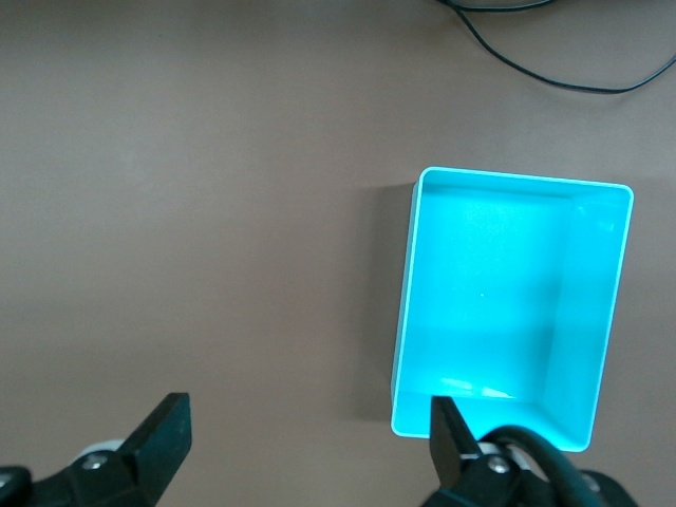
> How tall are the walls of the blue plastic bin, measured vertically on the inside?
10.3 centimetres
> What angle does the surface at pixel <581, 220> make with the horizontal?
87 deg
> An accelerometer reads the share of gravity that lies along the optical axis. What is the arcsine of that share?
83 deg
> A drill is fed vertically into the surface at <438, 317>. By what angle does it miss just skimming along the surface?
89 deg
